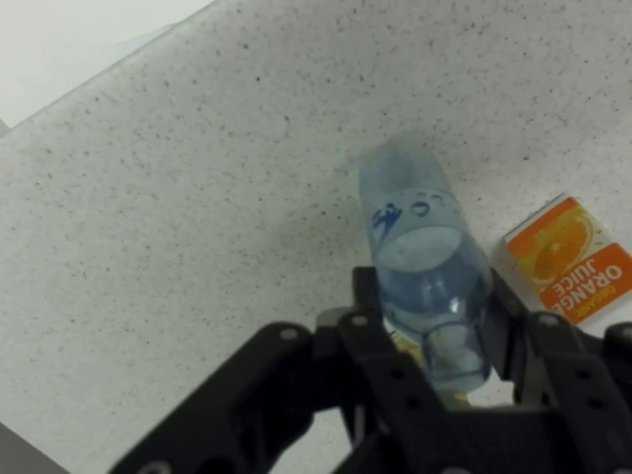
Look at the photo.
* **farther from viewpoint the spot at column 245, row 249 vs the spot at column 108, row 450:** The spot at column 108, row 450
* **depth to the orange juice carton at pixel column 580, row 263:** 20.1 centimeters
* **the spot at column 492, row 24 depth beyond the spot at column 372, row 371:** 10.1 centimeters
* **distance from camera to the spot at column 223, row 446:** 8.6 centimeters
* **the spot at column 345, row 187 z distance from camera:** 24.0 centimeters
